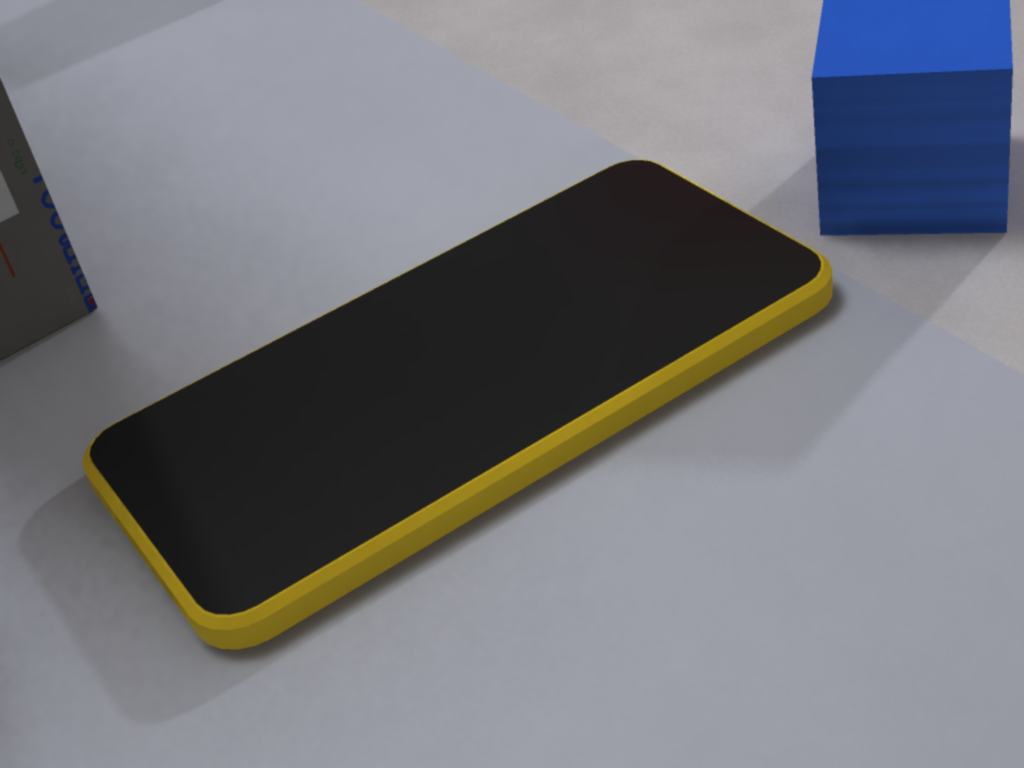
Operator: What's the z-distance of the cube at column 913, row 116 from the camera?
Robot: ~30.4 cm.
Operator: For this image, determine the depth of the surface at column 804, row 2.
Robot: ~41.1 cm.
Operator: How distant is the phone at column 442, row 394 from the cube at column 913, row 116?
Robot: ~10.9 cm.
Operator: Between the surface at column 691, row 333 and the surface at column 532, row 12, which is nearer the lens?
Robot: The surface at column 691, row 333.
